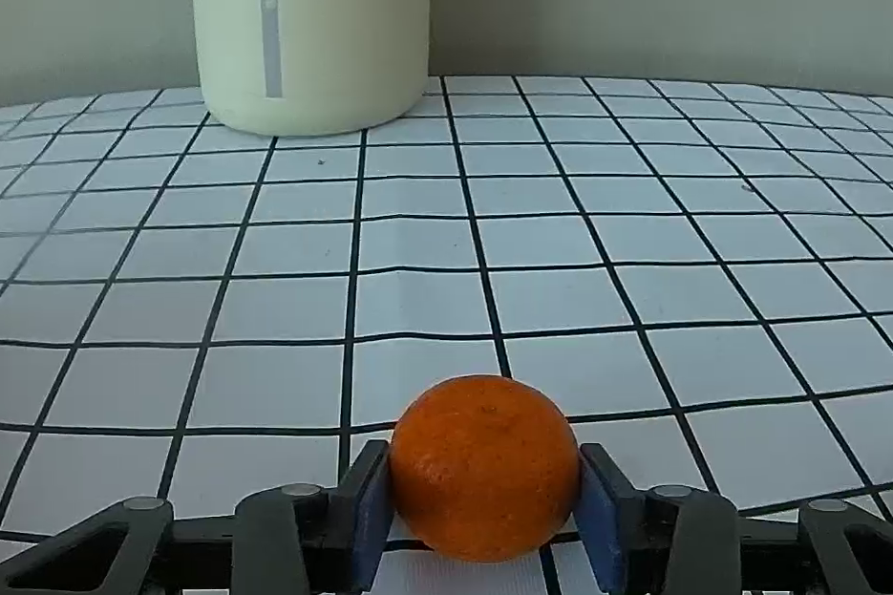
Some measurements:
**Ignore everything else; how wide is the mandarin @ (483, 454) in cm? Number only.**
3.6

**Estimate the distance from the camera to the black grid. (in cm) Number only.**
25.8

